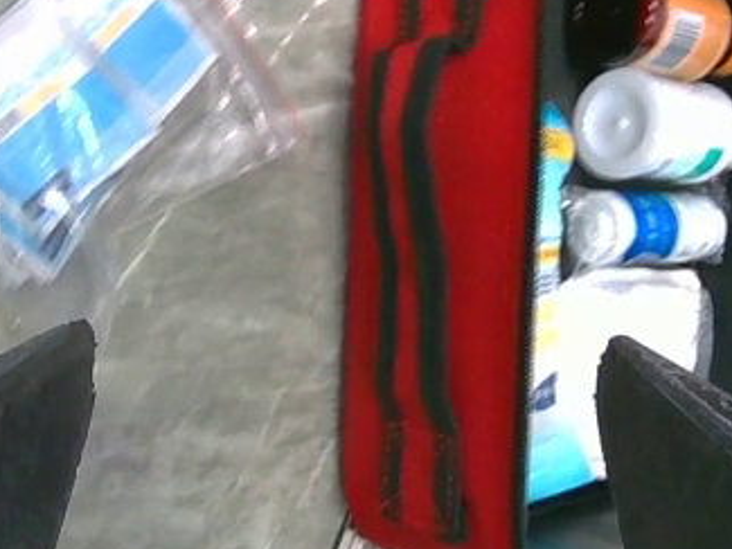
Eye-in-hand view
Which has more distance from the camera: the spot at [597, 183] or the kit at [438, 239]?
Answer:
the spot at [597, 183]
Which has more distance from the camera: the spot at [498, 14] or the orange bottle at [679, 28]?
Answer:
the orange bottle at [679, 28]
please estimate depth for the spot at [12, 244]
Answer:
approximately 23.5 centimetres
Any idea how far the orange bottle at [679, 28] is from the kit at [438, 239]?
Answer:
approximately 16.4 centimetres
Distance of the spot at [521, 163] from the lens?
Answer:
approximately 25.2 centimetres
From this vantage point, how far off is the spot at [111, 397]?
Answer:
approximately 27.2 centimetres
